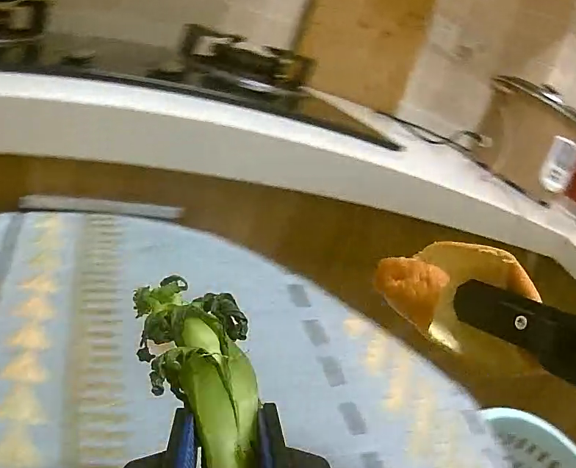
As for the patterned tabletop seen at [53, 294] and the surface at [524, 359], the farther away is the patterned tabletop seen at [53, 294].
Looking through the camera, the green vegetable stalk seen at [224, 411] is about 10.7 cm away.
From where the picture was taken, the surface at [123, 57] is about 50.6 cm away.
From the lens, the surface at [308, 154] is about 43.5 cm away.
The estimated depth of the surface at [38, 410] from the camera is 19.7 cm.
